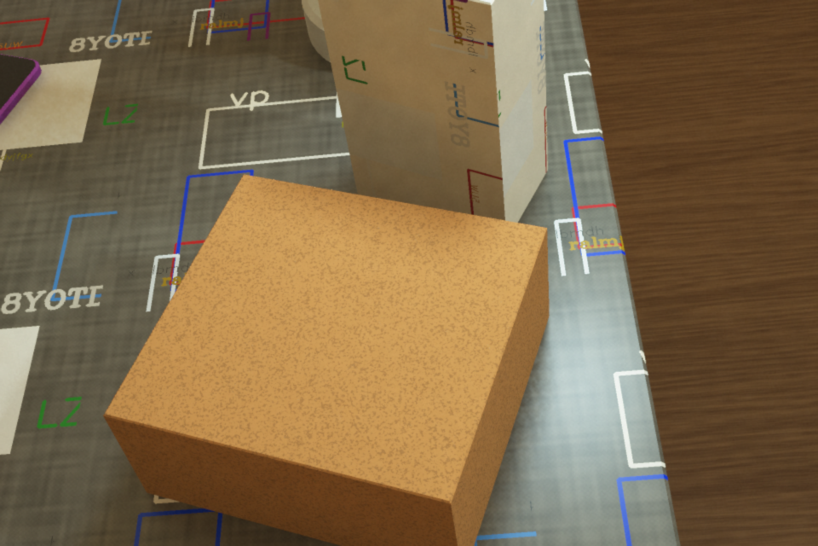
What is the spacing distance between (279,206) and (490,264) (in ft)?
0.394

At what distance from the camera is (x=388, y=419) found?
514 millimetres

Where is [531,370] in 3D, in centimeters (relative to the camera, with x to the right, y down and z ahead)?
(6.5, 5.2, 61.0)

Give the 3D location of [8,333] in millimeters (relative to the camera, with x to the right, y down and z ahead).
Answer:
(-232, 35, 667)

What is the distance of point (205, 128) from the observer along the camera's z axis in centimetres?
76.3

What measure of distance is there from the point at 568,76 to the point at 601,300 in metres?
0.188

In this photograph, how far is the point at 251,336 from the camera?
0.553m

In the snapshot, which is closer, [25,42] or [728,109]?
[25,42]

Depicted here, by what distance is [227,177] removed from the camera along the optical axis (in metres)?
0.731

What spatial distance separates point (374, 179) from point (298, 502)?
0.222m

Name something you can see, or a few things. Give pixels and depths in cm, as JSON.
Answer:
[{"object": "box", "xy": [339, 366], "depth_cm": 53.6}]

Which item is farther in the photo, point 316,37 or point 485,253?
point 316,37

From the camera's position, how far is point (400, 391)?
52.3 cm

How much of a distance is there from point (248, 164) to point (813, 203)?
3.639 ft

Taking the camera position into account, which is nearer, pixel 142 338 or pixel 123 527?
pixel 123 527

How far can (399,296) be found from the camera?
558 mm

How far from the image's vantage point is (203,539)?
0.568 metres

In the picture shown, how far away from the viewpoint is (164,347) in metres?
0.554
